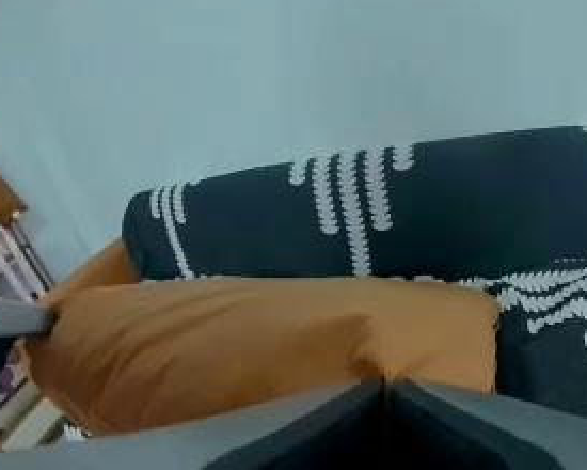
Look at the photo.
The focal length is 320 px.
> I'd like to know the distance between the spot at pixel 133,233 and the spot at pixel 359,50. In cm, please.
101.4cm.
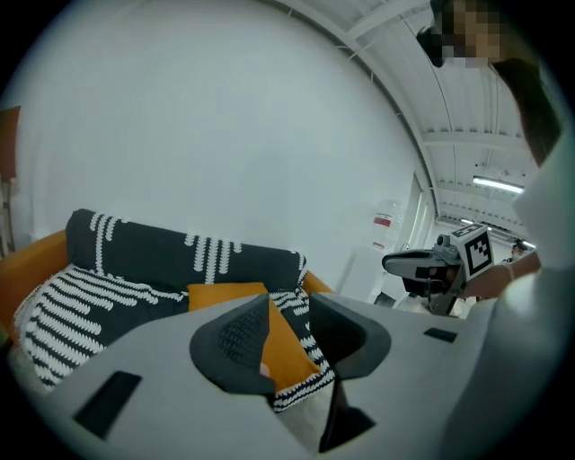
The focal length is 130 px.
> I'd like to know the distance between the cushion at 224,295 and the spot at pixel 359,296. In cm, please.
128.1cm.
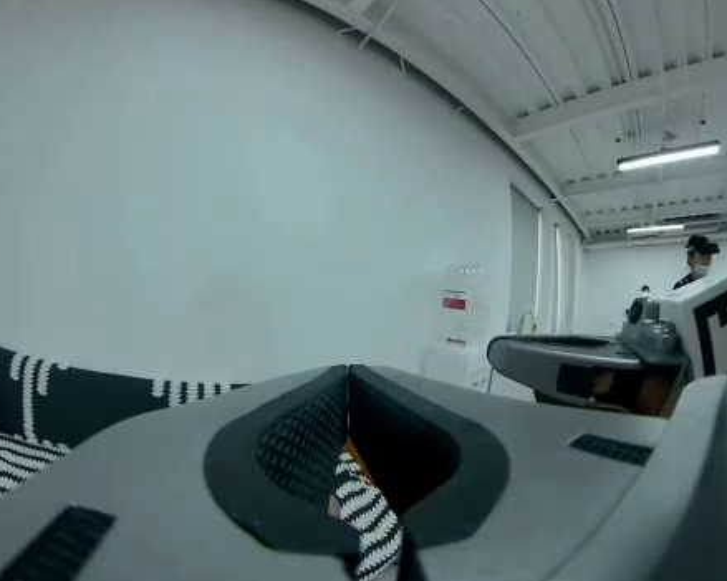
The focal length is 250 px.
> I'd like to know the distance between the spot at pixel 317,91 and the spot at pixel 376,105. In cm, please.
44.1cm.
